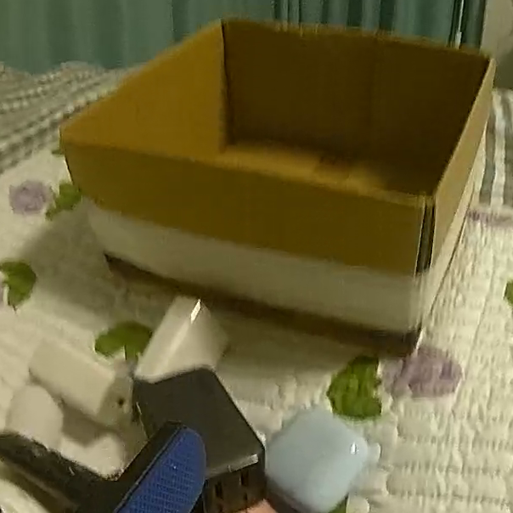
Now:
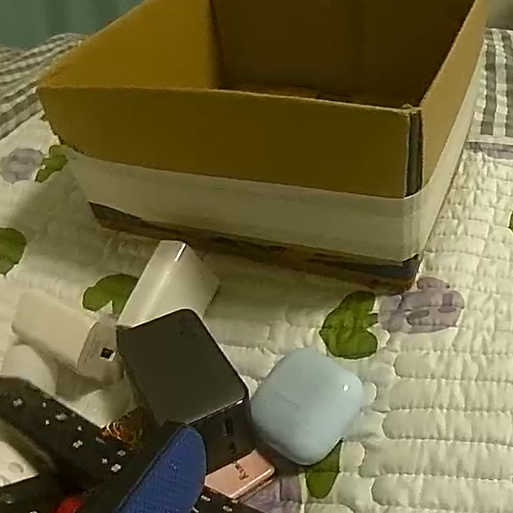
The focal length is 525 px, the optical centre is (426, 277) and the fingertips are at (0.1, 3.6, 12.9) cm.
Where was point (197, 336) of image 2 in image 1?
[214, 394]
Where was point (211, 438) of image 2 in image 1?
[228, 489]
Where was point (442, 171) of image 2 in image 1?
[446, 248]
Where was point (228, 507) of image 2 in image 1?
out of view
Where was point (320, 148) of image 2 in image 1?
[338, 228]
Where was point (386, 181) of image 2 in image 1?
[396, 260]
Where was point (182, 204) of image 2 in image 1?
[196, 263]
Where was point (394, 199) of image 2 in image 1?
[403, 275]
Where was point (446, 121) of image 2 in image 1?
[453, 203]
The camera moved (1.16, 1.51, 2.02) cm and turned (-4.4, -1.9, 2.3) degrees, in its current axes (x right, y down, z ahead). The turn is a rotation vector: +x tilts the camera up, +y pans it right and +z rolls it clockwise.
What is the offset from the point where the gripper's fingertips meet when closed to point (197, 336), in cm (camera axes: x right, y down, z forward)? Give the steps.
Match in image 1: (214, 394)
Lens distortion: significant, but it mostly cancels in the depth
Without the rotation = (214, 394) rotated by (4.4, 1.9, -2.3) degrees = (241, 359)
Parallax in x = 241 - 197 = 44 px
Pixels from centre = 241 - 426 = -185 px
Depth = (focal length · move right - pixels from centre · move ahead) / parallax = (525 · 1.16 - (-185) · 2.02) / 44 = (609 - (-373.7)) / 44 = 982.7 / 44 = 22.3 cm
Right of the camera ≈ -10.5 cm
Down from the camera ≈ 2.7 cm
From the fingertips = (right, down, depth) - fingertips = (-10.5, 2.7, 22.3) - (0.1, 3.6, 12.9) = (-10.6, -0.9, 9.4) cm
Would the fingertips close on that exact spot? no
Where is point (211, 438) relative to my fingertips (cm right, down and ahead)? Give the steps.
Match in image 1: (228, 489)
Lens distortion: significant, but it mostly cancels in the depth
Without the rotation = (228, 489) rotated by (4.4, 1.9, -2.3) degrees = (260, 448)
Parallax in x = 260 - 211 = 49 px
Pixels from centre = 260 - 426 = -166 px
Depth = (focal length · move right - pixels from centre · move ahead) / parallax = (525 · 1.16 - (-166) · 2.02) / 49 = (609 - (-335.32)) / 49 = 944.32 / 49 = 19.3 cm
Right of the camera ≈ -8.7 cm
Down from the camera ≈ 6.6 cm
From the fingertips = (right, down, depth) - fingertips = (-8.7, 6.6, 19.3) - (0.1, 3.6, 12.9) = (-8.8, 3.0, 6.4) cm
Would the fingertips close on that exact spot? no
